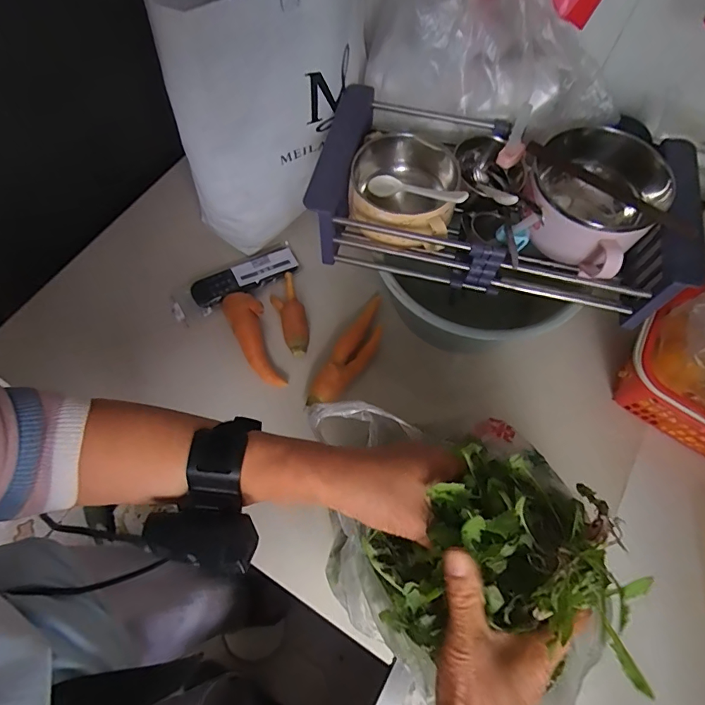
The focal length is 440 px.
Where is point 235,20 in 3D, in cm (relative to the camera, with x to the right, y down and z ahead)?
(-9.5, -26.8, 35.3)

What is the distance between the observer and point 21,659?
23.8 cm

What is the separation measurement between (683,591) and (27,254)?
3.147ft

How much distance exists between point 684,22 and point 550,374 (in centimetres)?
42.0

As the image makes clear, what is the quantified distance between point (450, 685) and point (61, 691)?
27.1cm

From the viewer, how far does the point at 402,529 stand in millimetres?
301

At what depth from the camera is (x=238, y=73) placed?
1.326 feet

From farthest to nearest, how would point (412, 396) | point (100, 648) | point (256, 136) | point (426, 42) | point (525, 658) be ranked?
point (412, 396), point (256, 136), point (426, 42), point (100, 648), point (525, 658)

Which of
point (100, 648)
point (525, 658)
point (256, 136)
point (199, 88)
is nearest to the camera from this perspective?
point (525, 658)

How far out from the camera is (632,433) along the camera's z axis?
53.8 cm

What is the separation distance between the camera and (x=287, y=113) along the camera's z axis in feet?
1.575

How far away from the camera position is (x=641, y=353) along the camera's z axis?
18.39 inches

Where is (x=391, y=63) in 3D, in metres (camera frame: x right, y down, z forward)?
(0.045, -0.332, 0.503)

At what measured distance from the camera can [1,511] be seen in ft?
0.917

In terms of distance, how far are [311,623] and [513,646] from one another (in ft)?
3.202

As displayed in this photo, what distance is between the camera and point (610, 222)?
1.509ft

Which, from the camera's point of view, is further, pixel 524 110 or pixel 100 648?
pixel 524 110

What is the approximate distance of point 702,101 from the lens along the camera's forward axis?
53.0 cm

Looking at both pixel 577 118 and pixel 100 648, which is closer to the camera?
pixel 100 648

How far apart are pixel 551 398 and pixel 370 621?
1.210ft

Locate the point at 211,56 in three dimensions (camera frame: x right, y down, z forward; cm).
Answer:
(-12.0, -25.2, 37.3)

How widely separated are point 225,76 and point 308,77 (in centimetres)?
9.3

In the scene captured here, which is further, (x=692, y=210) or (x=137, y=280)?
(x=137, y=280)
